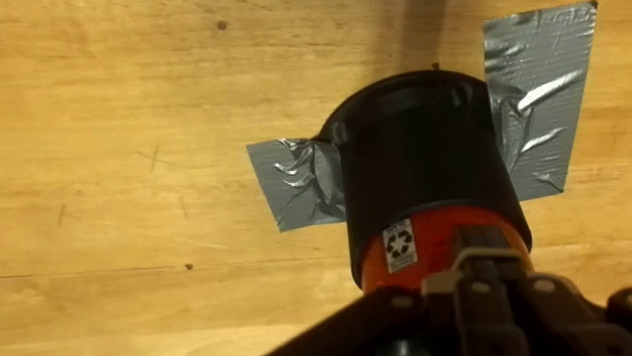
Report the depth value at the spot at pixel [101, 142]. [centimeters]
Approximately 27.4cm
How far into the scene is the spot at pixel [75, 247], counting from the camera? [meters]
Approximately 0.331m
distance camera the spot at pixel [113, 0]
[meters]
Approximately 0.223m
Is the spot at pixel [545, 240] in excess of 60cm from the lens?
No
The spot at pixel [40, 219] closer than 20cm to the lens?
No
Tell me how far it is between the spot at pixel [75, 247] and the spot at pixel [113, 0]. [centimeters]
Approximately 16.2cm
